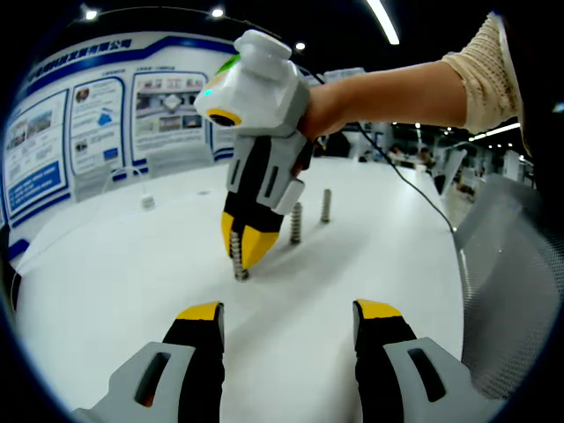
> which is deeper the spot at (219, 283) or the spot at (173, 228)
the spot at (173, 228)
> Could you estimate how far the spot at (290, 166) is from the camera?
approximately 14.2cm
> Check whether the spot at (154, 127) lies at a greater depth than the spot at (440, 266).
yes
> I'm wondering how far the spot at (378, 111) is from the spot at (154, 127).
approximately 220.1cm
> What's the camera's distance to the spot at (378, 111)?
approximately 15.2cm
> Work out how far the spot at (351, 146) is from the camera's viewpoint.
approximately 221.7cm
